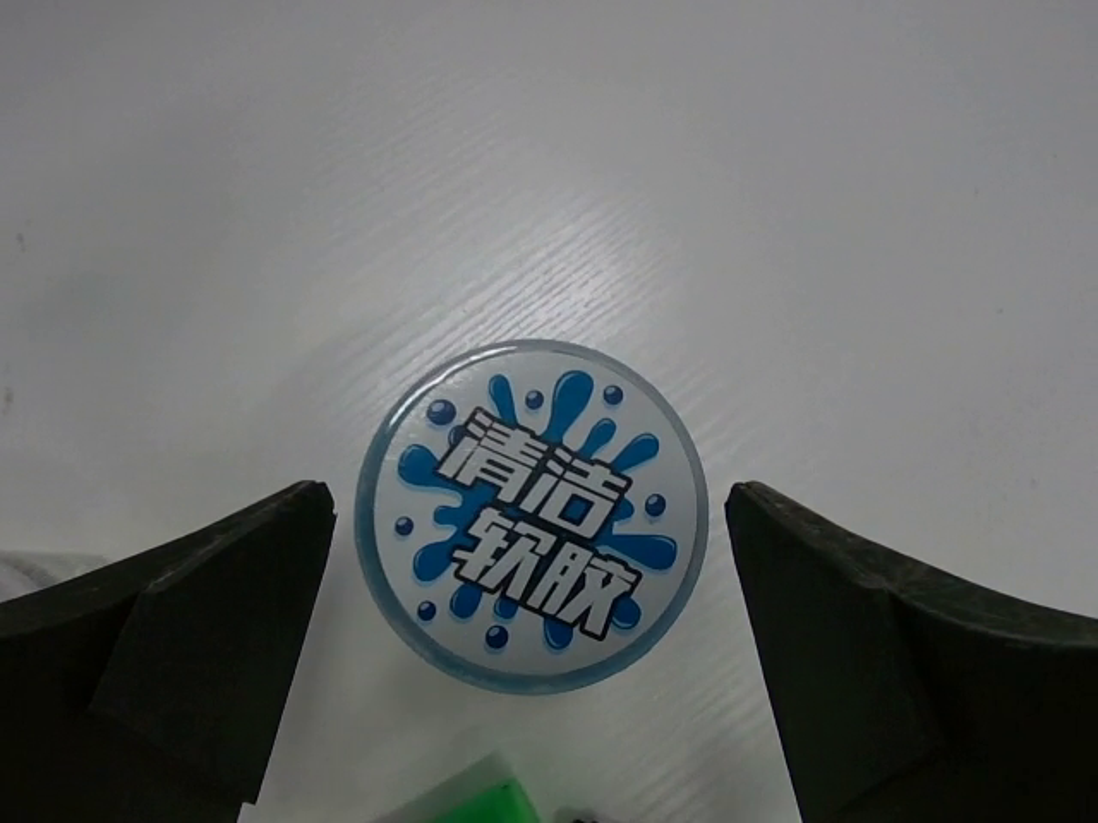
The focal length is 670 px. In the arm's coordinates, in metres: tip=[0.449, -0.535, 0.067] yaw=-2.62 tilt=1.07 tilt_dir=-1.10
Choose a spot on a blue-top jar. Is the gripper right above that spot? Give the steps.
Blue-top jar: at (534, 575)
Where the gripper would land: (527, 494)
Offset right in the image ≈ -0.001 m
Offset up in the image ≈ -0.017 m
Image right, in the arm's axes = (cos(yaw), sin(yaw)) = (cos(-2.62), sin(-2.62)) = (-0.867, -0.498)
Image up, in the arm's axes = (-sin(yaw), cos(yaw)) = (0.498, -0.867)
Move = offset right × image right + offset up × image up = -0.001 × (-0.867, -0.498) + (-0.017) × (0.498, -0.867) = (-0.008, 0.015) m
Goal = tip + move = (0.449, -0.535) + (-0.008, 0.015) = (0.441, -0.520) m
Distance to move = √((-0.008)² + 0.015²) = 0.017 m
Lined up (within 0.02 m)? 0.017 < 0.02, so yes
